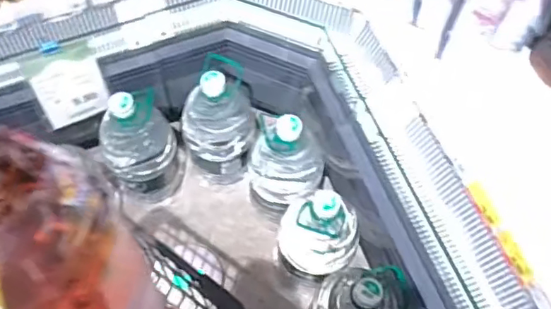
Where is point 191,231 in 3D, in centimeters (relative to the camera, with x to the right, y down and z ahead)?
(-20.6, 18.7, 133.6)

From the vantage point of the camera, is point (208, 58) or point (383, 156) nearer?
point (383, 156)

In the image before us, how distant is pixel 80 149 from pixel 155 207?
8.96 inches

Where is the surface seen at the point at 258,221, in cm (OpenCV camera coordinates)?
(-4.1, 16.3, 134.4)

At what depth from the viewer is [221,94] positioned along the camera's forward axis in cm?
116.1

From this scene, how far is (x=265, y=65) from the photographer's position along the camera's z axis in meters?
1.309

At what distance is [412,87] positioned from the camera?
111.0 centimetres

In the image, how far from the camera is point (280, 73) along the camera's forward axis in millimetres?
1329

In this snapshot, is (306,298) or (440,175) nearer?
(440,175)

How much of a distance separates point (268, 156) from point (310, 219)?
0.151 m

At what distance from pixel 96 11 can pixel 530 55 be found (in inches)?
34.50

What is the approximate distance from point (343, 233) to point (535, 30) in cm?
51.3

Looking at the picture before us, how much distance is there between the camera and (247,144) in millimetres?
1246

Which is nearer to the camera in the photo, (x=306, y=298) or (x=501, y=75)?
(x=501, y=75)

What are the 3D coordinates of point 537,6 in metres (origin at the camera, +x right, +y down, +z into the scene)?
(0.461, -0.261, 1.018)

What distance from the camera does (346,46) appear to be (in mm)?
1201

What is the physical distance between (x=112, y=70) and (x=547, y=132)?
867 mm

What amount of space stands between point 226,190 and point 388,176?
476 millimetres

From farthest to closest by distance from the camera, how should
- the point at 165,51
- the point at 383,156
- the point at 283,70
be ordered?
1. the point at 283,70
2. the point at 165,51
3. the point at 383,156

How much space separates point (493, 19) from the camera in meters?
0.992

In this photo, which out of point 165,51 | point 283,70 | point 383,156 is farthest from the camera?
point 283,70

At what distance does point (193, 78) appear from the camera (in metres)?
1.259

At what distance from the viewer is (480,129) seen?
109.5 cm
